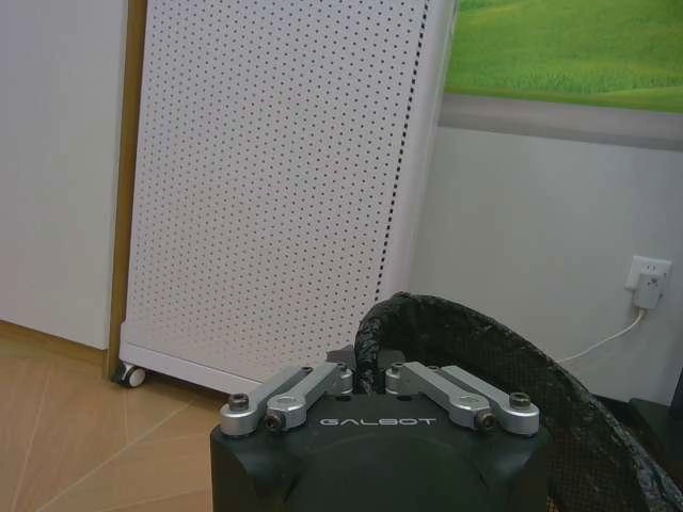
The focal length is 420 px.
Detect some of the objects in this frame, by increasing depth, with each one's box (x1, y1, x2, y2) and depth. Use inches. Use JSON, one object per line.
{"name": "white perforated board", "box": [121, 0, 455, 391], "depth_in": 29.2}
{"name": "green grass picture", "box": [446, 0, 683, 112], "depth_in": 38.9}
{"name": "white power adapter", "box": [633, 272, 665, 309], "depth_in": 39.7}
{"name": "white wall socket", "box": [625, 255, 672, 291], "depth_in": 40.7}

